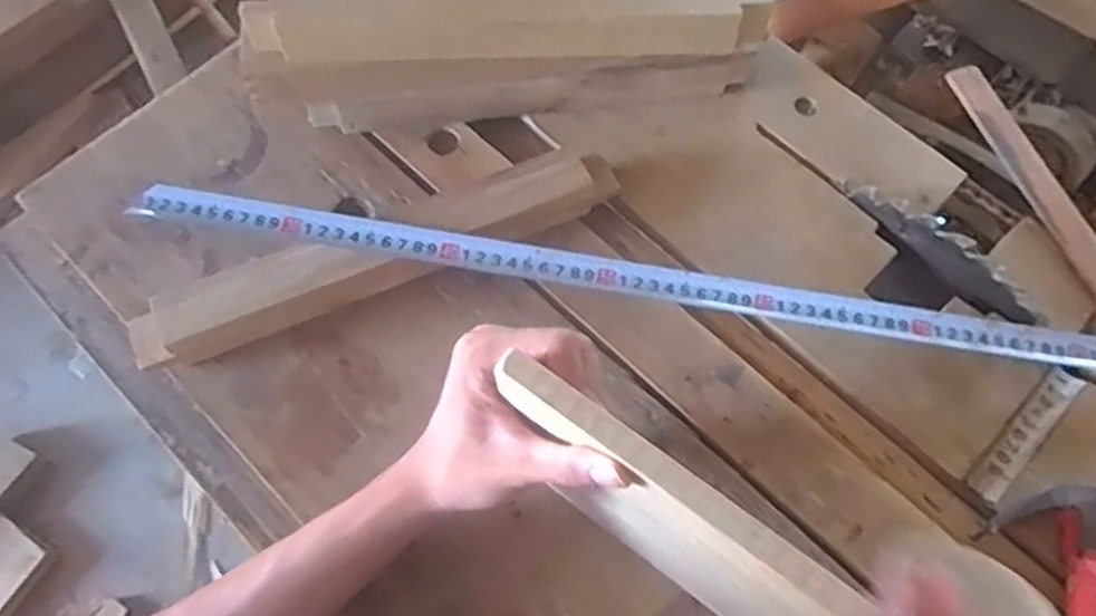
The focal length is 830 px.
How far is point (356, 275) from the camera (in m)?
0.510
